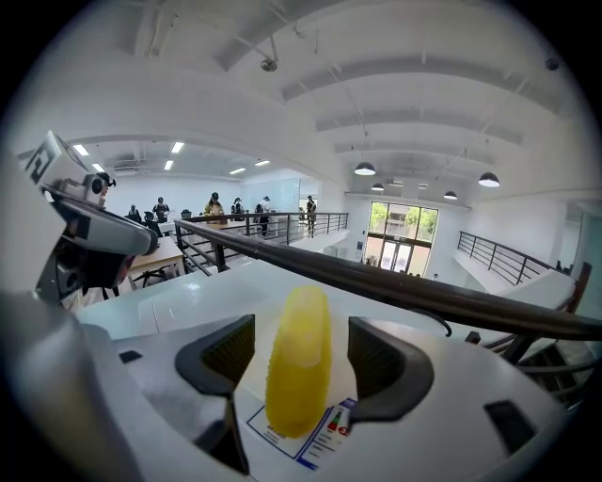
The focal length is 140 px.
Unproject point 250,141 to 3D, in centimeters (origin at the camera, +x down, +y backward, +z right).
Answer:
(-190.5, -219.9, -90.6)

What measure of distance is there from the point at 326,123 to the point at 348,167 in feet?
10.03

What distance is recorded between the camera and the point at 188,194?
489.1 centimetres

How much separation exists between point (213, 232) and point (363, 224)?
7.44m

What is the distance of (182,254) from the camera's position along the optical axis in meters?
1.08

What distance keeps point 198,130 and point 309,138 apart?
294.7 centimetres

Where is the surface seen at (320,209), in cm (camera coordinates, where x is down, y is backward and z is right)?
(-137.7, -532.3, 77.4)

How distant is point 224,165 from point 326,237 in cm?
516.3

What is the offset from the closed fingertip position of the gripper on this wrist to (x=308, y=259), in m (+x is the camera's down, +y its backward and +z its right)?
(-0.011, -0.319, 0.031)

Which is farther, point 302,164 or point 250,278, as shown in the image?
point 302,164

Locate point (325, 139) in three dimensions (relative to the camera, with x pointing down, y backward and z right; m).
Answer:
(-3.497, -4.042, 0.855)

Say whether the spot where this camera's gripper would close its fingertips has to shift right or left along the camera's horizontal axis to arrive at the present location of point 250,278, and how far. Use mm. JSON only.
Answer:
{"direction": "left", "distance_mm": 104}

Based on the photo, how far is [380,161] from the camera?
4770mm

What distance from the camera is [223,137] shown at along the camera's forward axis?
5.903 ft

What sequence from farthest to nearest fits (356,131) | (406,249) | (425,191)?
(406,249), (425,191), (356,131)

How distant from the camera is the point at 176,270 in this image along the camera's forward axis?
6.057ft

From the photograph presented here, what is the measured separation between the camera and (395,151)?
356.3cm

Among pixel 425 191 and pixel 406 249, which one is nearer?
pixel 425 191

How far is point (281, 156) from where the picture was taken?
2.88 m

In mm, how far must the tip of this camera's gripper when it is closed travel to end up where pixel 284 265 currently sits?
366

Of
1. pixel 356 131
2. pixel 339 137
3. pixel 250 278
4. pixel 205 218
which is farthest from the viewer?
pixel 339 137

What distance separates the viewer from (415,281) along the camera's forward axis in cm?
27.9

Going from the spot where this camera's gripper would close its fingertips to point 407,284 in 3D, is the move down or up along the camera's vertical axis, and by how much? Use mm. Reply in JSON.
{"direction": "down", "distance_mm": 37}

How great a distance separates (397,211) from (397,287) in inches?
292.96

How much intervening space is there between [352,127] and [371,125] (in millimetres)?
525

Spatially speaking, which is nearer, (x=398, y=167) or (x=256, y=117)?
(x=256, y=117)

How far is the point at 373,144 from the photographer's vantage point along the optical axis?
3822 mm
